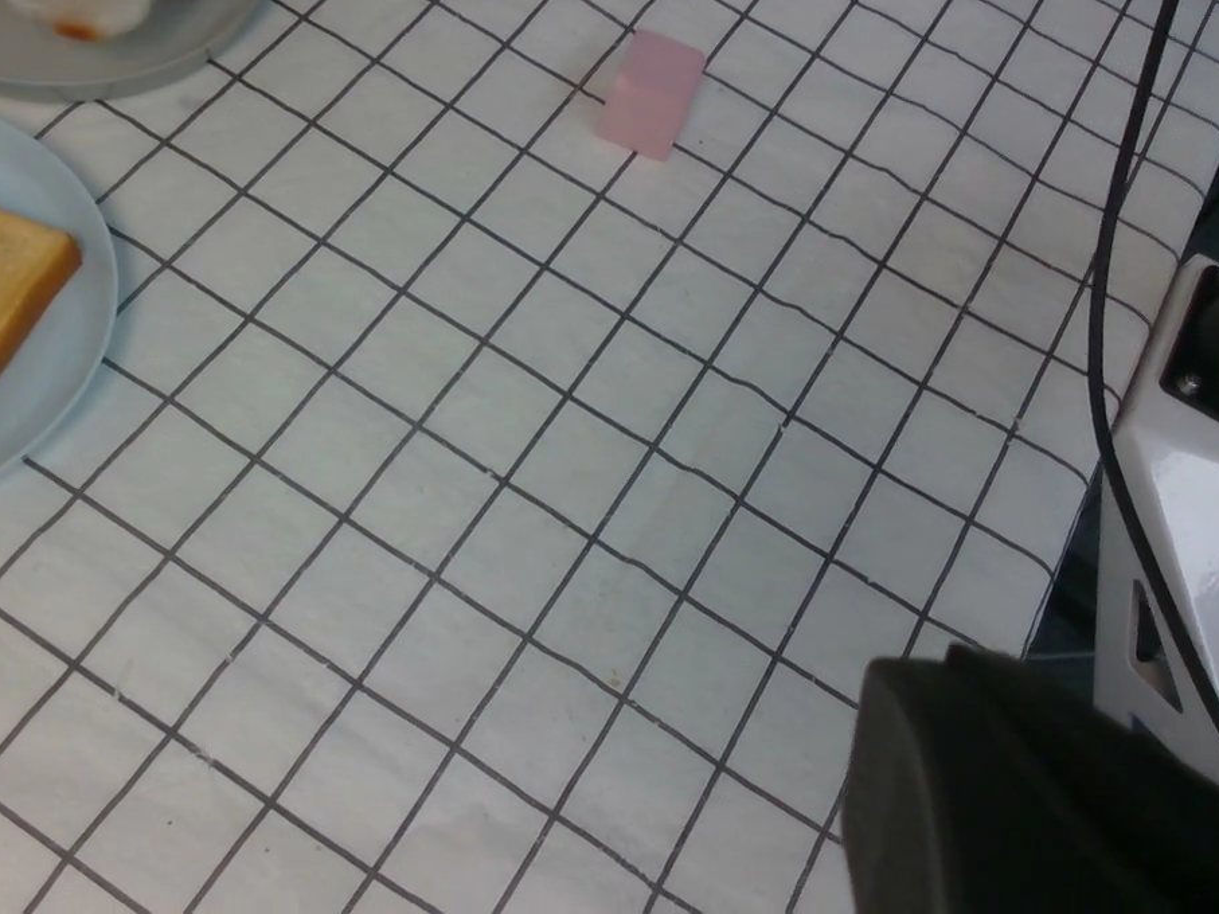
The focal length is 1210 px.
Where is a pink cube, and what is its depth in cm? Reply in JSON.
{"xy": [660, 69], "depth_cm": 52.7}
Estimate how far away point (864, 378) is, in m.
0.508
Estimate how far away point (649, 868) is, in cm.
40.2
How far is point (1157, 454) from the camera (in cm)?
50.5
